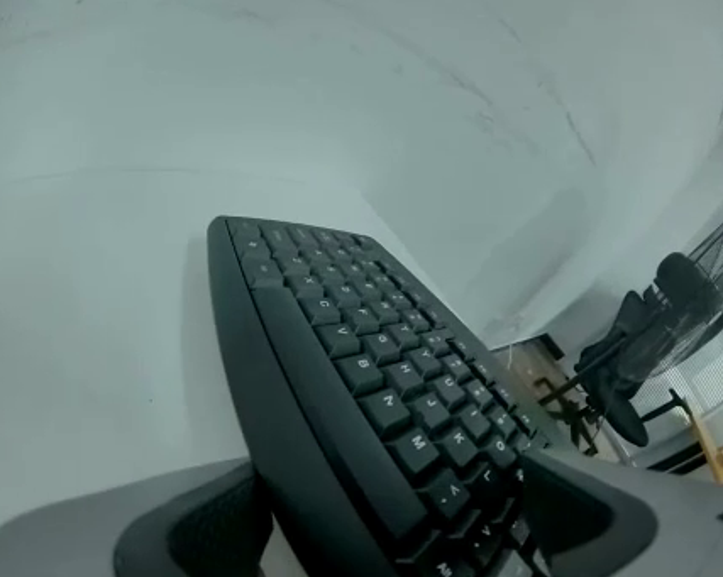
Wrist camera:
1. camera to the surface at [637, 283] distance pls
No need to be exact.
1.34 m.
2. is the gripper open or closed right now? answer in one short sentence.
the gripper is open, with its two fingers apart.
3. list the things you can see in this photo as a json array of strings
["keyboard", "white surface", "gripper fingers", "office chair"]
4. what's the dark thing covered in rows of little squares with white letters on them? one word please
keyboard
